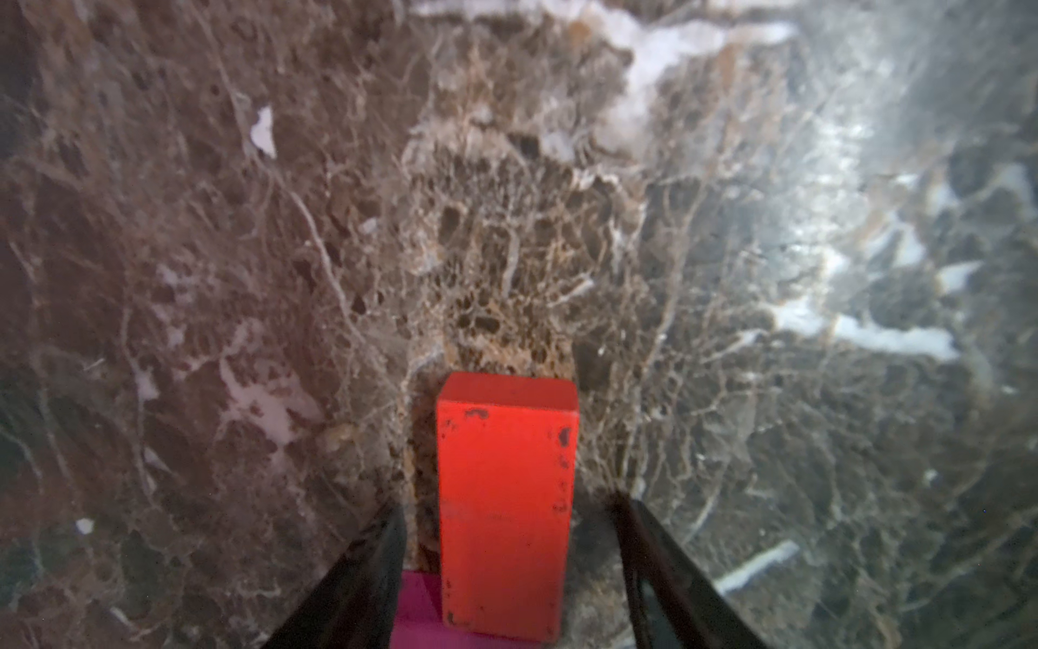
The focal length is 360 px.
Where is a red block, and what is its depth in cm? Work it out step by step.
Position in the image: (506, 505)
Opposite edges: (438, 501), (571, 512)
Span in the image = √((571 - 438)² + (512 - 501)²) = 133 px
Physical span ≈ 2.9 cm
Depth = focal length · physical span / span in the image = 360 · 2.9 / 133 = 7.8 cm
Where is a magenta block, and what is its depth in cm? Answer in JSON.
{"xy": [415, 607], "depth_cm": 9.8}
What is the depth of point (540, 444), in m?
0.074
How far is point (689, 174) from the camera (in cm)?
7.3
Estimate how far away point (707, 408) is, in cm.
8.5
